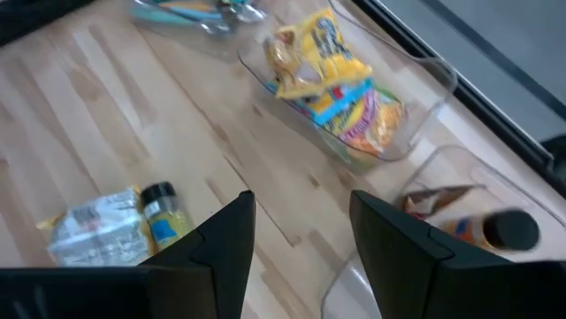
From the wrist camera view, is the black-capped bottle on the gripper's left side?
No

Q: lateral offset of the jar from the end effector's fingertips. Use cm.
16.3 centimeters left

Give the distance from the end effector fingertips to the bag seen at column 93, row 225. Use cm.
35.6 centimeters

Along the direction of approach, how far does the black-capped bottle lie ahead of the tips, in cm?
15.1 centimeters

how far ahead along the gripper direction is the jar
Use cm.
21.8 centimeters

